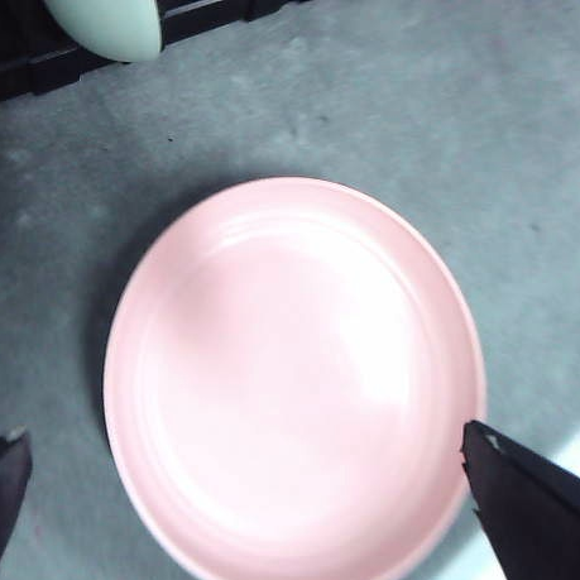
Does the direction the gripper faces take it within 0.04 meters of the pink plate seen at (293, 373)? Yes or no?
Answer: No
How far is the pink plate seen at (293, 373) beyond where the jaws currently end, along the gripper axis?
Answer: Still 0.161 meters.
